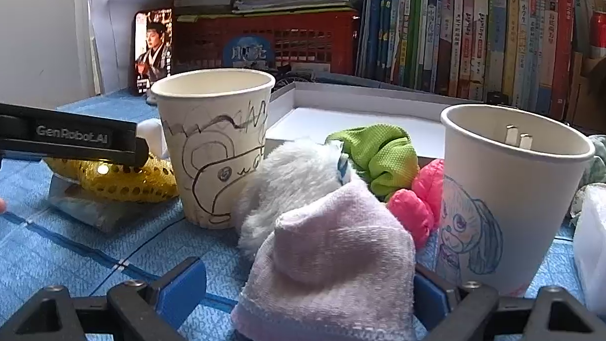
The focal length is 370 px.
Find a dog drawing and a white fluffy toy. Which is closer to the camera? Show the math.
Dog drawing: pixel (460, 234), depth ≈ 15.7 cm
White fluffy toy: pixel (286, 184), depth ≈ 18.6 cm
Compare the depths: 15.7 < 18.6
Closer to the camera: dog drawing
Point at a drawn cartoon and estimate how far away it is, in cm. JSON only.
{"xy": [215, 140], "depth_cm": 20.5}
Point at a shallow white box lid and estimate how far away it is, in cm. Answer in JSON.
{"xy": [360, 110], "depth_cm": 47.6}
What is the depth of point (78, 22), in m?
0.488
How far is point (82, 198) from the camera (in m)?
0.233
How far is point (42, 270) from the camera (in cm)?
17.7
